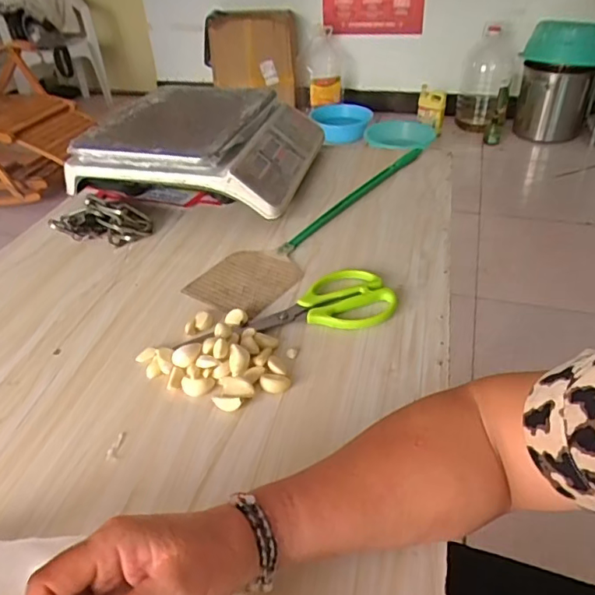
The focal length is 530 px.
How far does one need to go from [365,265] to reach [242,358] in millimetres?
228

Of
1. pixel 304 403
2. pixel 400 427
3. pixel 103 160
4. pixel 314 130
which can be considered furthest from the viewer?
pixel 314 130

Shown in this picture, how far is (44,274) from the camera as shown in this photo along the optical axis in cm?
66.4

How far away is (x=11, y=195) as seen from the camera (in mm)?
2288

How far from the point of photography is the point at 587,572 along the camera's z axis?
562 mm

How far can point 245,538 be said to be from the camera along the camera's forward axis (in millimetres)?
307

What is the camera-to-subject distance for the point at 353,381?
1.680 feet

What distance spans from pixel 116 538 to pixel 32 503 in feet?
0.58

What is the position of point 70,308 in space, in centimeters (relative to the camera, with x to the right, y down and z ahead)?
(-26.5, 1.2, 62.3)

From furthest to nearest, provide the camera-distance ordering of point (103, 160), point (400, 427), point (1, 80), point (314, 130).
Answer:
1. point (1, 80)
2. point (314, 130)
3. point (103, 160)
4. point (400, 427)

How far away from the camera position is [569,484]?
1.073 ft

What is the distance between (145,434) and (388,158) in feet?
2.39

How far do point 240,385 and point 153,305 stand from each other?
0.20 metres

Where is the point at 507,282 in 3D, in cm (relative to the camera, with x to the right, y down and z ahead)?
(73.9, -5.3, 187.8)

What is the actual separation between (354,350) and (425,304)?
11.6 cm

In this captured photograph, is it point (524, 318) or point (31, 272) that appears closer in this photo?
point (31, 272)

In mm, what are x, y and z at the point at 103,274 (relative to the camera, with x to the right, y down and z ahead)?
(-245, -29, 675)

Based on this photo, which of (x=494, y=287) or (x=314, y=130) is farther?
(x=494, y=287)

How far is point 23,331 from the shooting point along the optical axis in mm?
585

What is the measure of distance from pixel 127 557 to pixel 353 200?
1.995ft

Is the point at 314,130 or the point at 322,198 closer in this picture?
the point at 322,198

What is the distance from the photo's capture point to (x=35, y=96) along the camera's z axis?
245.3 cm

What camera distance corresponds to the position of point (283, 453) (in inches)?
17.79
